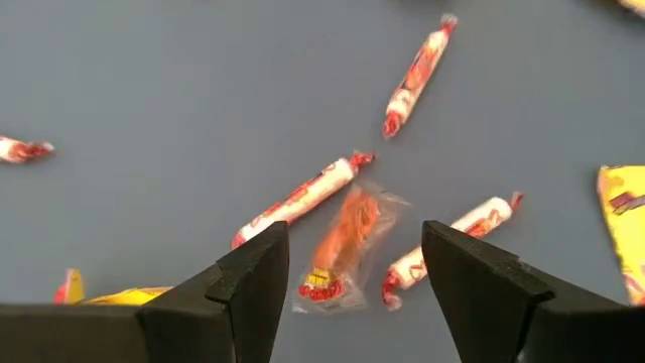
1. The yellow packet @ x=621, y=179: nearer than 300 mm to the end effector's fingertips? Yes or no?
Yes
